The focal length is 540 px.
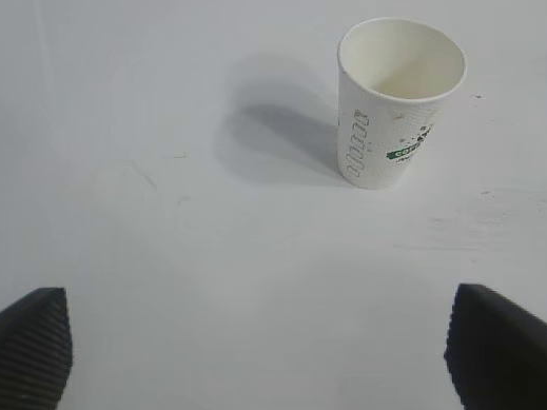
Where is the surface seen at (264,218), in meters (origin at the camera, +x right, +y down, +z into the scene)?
(-0.007, 0.011, 0.425)

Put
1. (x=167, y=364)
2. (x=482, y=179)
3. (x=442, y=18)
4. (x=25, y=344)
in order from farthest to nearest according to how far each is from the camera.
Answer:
(x=442, y=18) → (x=482, y=179) → (x=167, y=364) → (x=25, y=344)

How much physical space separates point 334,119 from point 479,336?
1.305 ft

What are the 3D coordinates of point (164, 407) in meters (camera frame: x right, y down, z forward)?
(-0.067, 0.124, 0.337)

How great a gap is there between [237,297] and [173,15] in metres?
0.34

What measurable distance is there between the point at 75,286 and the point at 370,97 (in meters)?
0.24

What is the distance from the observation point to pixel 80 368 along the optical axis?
1.145 ft

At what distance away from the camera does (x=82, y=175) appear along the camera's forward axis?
44.5cm

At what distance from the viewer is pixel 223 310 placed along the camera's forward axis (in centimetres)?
37.7

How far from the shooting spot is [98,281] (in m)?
0.39

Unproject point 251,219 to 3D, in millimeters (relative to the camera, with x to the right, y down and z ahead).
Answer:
(-17, 11, 424)

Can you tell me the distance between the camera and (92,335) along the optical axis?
1.187ft

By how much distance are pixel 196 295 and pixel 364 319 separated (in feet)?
0.39

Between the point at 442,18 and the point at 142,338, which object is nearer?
the point at 142,338

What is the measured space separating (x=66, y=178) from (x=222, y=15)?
0.25 m

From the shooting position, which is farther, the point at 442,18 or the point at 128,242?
the point at 442,18

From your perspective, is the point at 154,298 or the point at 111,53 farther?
the point at 111,53

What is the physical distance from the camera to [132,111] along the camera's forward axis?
0.49 metres

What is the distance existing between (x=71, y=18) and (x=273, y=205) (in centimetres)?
31.7

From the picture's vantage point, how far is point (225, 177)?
44.9 centimetres

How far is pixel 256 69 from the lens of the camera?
0.53m

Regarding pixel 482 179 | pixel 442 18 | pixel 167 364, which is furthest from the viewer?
pixel 442 18

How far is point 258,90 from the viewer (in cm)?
51.3
